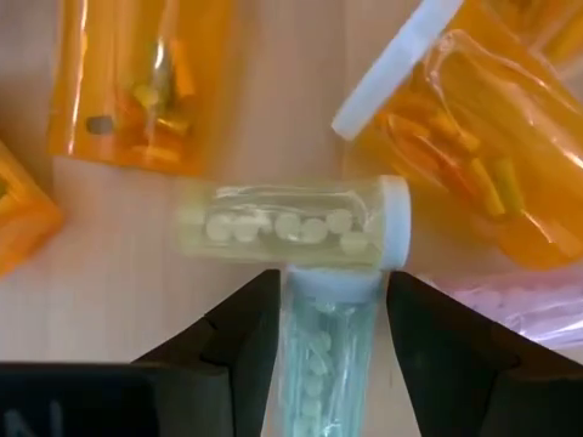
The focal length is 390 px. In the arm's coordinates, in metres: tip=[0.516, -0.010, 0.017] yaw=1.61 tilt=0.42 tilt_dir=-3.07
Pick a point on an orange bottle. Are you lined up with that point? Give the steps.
Orange bottle: at (459, 111)
Spot straight below the gripper: (336, 291)
Gap right in the picture ~ 0.030 m
Gap up in the picture ~ 0.046 m
Picture right, in the arm's axes = (cos(yaw), sin(yaw)) = (cos(1.61), sin(1.61)) = (-0.039, 0.999)
Picture up, in the arm's axes = (-sin(yaw), cos(yaw)) = (-0.999, -0.039)
Move = gap right * picture right + gap up * picture up = 0.030 * (-0.039, 0.999) + 0.046 * (-0.999, -0.039) = (-0.047, 0.028) m
Goal = tip + move = (0.516, -0.010) + (-0.047, 0.028) = (0.469, 0.018) m
Distance to move = sqrt((-0.047)**2 + 0.028**2) = 0.055 m
Lined up (within 0.02 m)? 0.055 >= 0.02, so no
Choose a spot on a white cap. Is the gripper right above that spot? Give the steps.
White cap: at (397, 208)
Spot straight below the gripper: (336, 291)
Gap right in the picture ~ 0.015 m
Gap up in the picture ~ 0.021 m
Picture right, in the arm's axes = (cos(yaw), sin(yaw)) = (cos(1.61), sin(1.61)) = (-0.039, 0.999)
Picture up, in the arm's axes = (-sin(yaw), cos(yaw)) = (-0.999, -0.039)
Move = gap right * picture right + gap up * picture up = 0.015 * (-0.039, 0.999) + 0.021 * (-0.999, -0.039) = (-0.022, 0.014) m
Goal = tip + move = (0.516, -0.010) + (-0.022, 0.014) = (0.494, 0.004) m
Distance to move = sqrt((-0.022)**2 + 0.014**2) = 0.026 m
Lined up (within 0.02 m)? 0.026 >= 0.02, so no
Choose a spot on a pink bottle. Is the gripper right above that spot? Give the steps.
Pink bottle: at (578, 305)
Spot straight below the gripper: (336, 291)
Gap right in the picture ~ 0.072 m
Gap up in the picture ~ -0.005 m
Picture right, in the arm's axes = (cos(yaw), sin(yaw)) = (cos(1.61), sin(1.61)) = (-0.039, 0.999)
Picture up, in the arm's axes = (-sin(yaw), cos(yaw)) = (-0.999, -0.039)
Move = gap right * picture right + gap up * picture up = 0.072 * (-0.039, 0.999) + (-0.005) * (-0.999, -0.039) = (0.002, 0.072) m
Goal = tip + move = (0.516, -0.010) + (0.002, 0.072) = (0.518, 0.062) m
Distance to move = sqrt(0.002**2 + 0.072**2) = 0.072 m
Lined up (within 0.02 m)? 0.072 >= 0.02, so no
